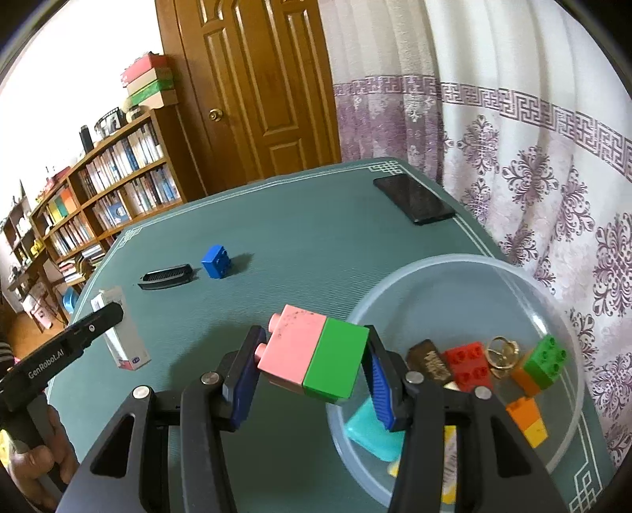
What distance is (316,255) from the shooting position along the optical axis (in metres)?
0.307

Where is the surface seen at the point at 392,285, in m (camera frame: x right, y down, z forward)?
(0.069, 0.013, 0.202)

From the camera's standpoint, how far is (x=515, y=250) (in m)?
0.364

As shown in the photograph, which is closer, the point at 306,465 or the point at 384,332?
the point at 306,465

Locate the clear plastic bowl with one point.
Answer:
[560,311]

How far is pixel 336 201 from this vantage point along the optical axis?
1.324 ft

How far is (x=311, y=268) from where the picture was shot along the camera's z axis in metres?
0.292

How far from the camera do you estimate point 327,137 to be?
115.0cm

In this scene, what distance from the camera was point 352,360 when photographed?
0.090 meters

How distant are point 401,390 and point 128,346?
0.211m

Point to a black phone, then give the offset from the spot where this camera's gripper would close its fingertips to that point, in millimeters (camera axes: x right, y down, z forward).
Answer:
[413, 199], offset (161, -150, 226)

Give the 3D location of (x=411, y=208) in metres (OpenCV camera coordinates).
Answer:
(0.149, -0.092, 0.335)

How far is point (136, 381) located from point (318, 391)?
254 millimetres

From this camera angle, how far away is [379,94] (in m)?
0.439

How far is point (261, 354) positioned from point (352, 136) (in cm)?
87.4

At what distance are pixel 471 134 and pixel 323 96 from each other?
0.887m

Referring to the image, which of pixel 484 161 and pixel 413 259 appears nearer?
pixel 413 259

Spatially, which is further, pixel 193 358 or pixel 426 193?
pixel 426 193

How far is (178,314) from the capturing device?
0.897 feet
